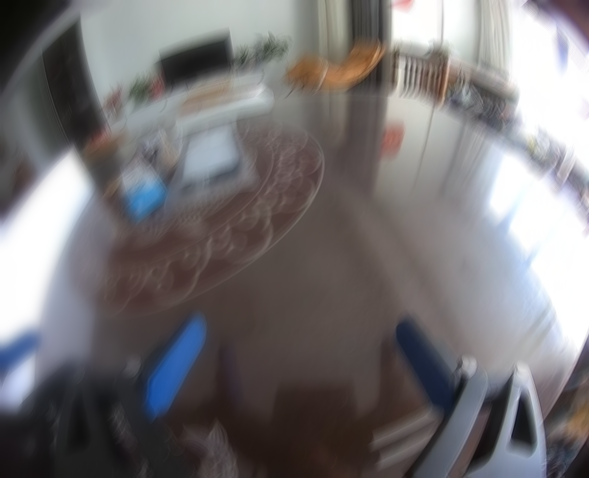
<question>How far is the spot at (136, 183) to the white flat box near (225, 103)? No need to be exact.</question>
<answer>30 centimetres</answer>
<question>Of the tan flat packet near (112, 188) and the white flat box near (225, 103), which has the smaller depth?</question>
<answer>the tan flat packet</answer>
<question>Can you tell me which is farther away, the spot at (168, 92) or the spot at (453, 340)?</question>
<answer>the spot at (168, 92)</answer>
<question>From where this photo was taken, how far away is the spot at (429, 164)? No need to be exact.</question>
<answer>23 centimetres</answer>
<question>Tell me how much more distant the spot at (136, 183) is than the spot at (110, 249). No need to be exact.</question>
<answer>3 centimetres</answer>
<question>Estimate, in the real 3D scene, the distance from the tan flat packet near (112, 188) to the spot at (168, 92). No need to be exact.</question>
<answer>282 centimetres</answer>
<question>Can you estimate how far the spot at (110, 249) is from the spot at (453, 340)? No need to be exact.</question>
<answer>31 centimetres</answer>
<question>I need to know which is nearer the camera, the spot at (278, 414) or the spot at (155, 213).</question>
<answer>the spot at (278, 414)</answer>
